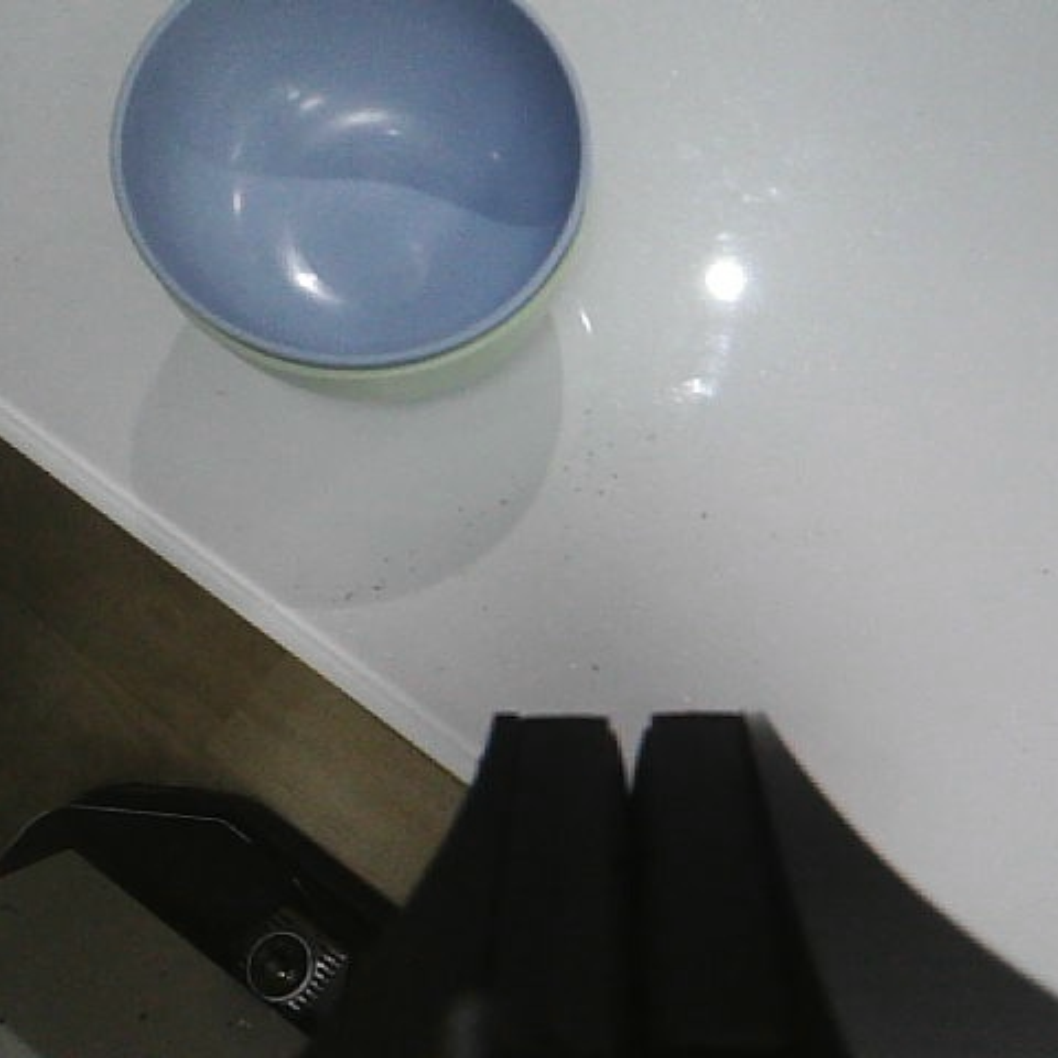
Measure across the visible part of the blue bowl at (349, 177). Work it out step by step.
Real size ~ 12.6 cm
Edges: (115, 185), (585, 185)
Apparent size = 585 - 115 = 470 px
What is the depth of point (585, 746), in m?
0.10
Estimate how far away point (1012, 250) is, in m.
0.37
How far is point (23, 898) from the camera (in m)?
0.76
